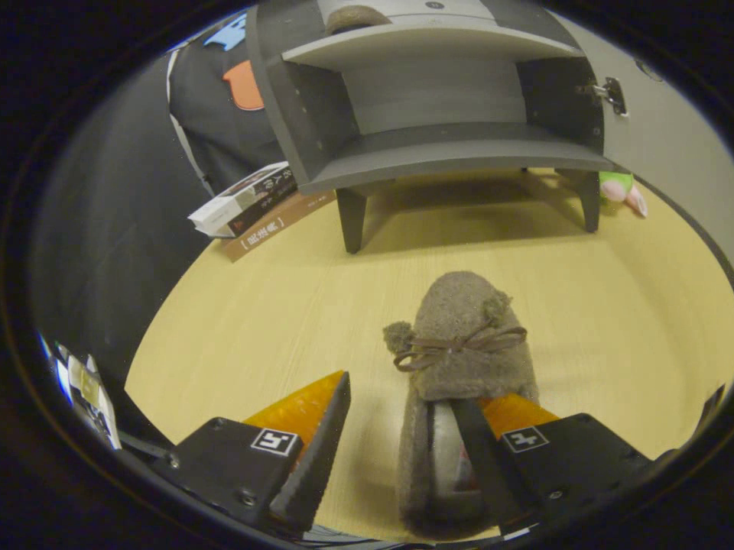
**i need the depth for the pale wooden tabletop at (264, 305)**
About 0.310 m.

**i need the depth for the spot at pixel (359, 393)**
About 0.184 m.

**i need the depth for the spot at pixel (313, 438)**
About 0.074 m.

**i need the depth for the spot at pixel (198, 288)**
About 0.418 m.

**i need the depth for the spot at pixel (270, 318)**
About 0.287 m.

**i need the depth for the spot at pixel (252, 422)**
About 0.081 m.

